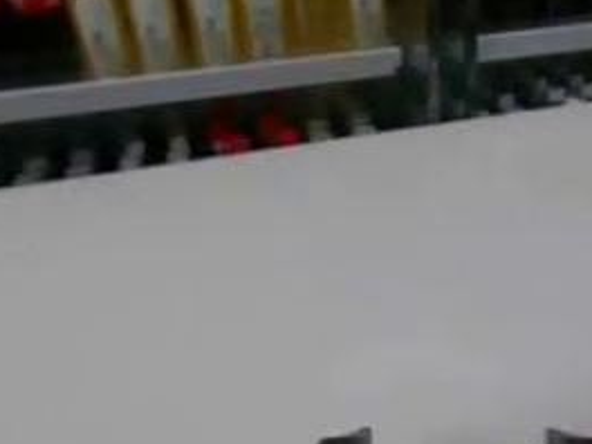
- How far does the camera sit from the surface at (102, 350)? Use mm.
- 386 mm
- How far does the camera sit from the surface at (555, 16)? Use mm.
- 1139 mm
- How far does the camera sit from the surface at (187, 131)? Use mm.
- 1271 mm
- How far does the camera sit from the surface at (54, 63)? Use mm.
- 1059 mm
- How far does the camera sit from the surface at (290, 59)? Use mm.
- 1080 mm
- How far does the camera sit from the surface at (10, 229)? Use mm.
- 515 mm
